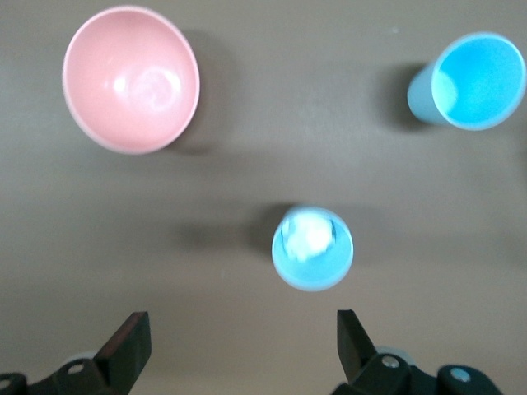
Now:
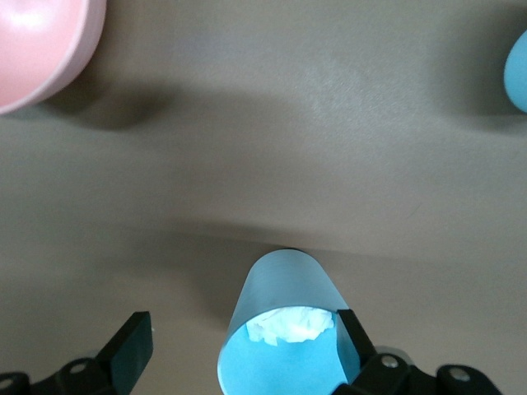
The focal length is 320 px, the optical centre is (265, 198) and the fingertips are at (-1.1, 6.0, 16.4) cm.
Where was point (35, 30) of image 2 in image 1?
[163, 114]
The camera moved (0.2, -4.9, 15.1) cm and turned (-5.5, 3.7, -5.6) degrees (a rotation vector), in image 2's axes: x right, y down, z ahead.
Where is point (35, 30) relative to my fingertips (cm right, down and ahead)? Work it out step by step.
Match in image 1: (163, 114)
Lens distortion: small
Without the rotation = (163, 114) rotated by (5.5, -3.7, 5.6) degrees = (147, 67)
Shift in x = 147 − 35 = 112 px
Pixels from centre = 147 − 265 = -118 px
Depth = (focal length × move right − pixels from centre × move ahead) / shift = (320 × 0.2 − (-118) × 15.1) / 112 = (64 − (-1781.8)) / 112 = 1845.8 / 112 = 16.5 cm
Right of the camera = (x − centre x) × depth / focal length = (35 − 265) × 16.5 / 320 = -11.9 cm
Down from the camera = (y − centre y) × depth / focal length = (30 − 198) × 16.5 / 320 = -8.7 cm
Offset = (right, down, depth) − fingertips = (-11.9, -8.7, 16.5) − (-1.1, 6.0, 16.4) = (-10.8, -14.7, 0.1) cm
Between the fingers? no
